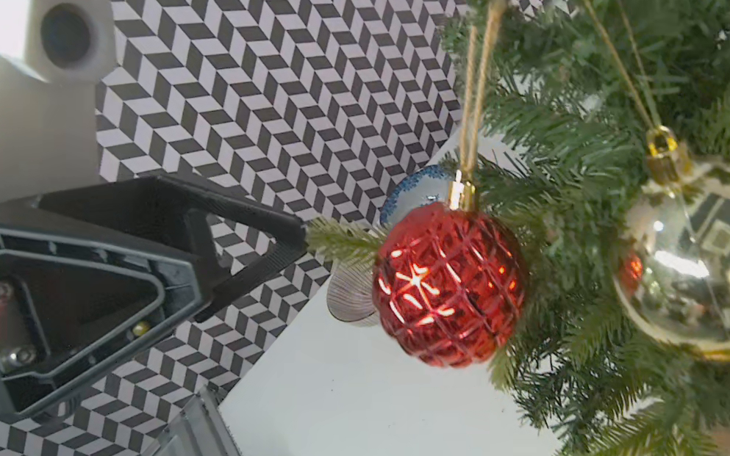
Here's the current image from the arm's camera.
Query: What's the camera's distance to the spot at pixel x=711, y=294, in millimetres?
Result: roughly 121 millimetres
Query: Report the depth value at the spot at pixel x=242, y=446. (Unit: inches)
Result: roughly 23.7 inches
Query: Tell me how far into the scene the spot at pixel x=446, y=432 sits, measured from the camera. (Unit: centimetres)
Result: roughly 47.0 centimetres
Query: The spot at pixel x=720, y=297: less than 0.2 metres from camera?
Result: yep
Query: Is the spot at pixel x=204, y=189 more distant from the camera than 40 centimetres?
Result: nope
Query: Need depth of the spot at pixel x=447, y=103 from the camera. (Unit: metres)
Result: roughly 0.816 metres
